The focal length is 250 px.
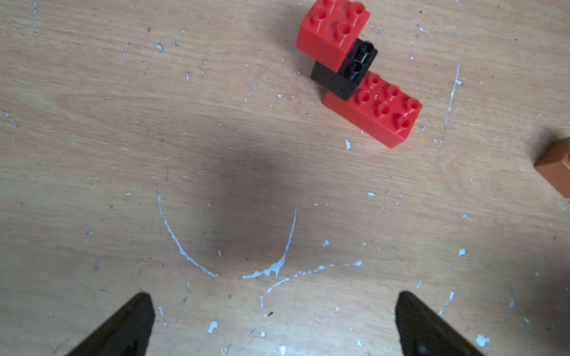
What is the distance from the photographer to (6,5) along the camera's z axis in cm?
17.4

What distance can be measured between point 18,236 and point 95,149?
68 millimetres

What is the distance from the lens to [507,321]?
0.186 metres

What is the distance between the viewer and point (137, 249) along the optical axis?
160mm

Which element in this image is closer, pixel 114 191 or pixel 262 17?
pixel 114 191

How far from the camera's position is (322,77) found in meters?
0.170

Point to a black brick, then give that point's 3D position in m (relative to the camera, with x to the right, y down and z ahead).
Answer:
[343, 76], at (0.037, -0.061, 0.160)

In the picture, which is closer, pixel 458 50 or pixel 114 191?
pixel 114 191

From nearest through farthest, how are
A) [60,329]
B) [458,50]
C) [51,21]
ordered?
[60,329], [51,21], [458,50]

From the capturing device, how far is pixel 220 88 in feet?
0.611

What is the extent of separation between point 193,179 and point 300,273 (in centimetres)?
9.4

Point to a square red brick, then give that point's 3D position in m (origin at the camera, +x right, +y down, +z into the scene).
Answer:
[331, 26], at (0.027, -0.083, 0.144)

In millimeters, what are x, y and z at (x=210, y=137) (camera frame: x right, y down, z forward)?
(-55, -28, 179)

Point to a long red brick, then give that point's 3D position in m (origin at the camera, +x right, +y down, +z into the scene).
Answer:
[377, 111], at (0.064, -0.043, 0.176)

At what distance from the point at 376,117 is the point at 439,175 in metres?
0.068

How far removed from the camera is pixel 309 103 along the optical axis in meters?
0.194

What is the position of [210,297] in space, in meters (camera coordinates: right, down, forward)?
(-0.048, 0.071, 0.161)

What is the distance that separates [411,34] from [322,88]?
0.097m

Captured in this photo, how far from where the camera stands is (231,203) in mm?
173

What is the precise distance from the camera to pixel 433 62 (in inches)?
8.52
